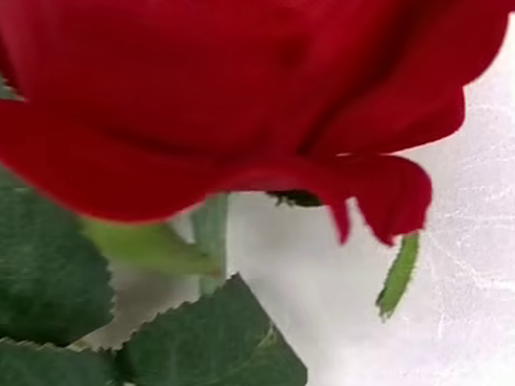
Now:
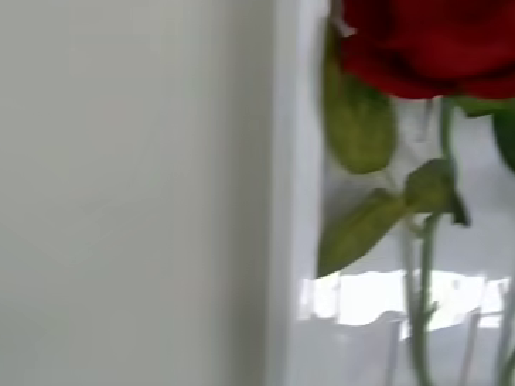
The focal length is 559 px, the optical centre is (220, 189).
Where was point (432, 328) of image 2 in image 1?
out of view
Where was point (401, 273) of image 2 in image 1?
out of view
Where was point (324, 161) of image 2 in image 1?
out of view
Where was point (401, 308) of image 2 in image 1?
out of view
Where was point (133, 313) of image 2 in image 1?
out of view
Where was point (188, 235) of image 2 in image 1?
out of view
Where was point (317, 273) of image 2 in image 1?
out of view
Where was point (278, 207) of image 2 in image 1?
out of view
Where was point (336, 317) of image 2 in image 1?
out of view
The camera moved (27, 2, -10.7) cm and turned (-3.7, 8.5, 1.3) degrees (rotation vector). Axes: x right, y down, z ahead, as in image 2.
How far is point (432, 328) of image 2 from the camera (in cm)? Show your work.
Match in image 1: out of view, so can't triangulate
Depth by eye ~ 32.0 cm
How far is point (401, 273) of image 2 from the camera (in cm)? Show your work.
Match in image 1: out of view, so can't triangulate
Depth by eye ~ 30.2 cm
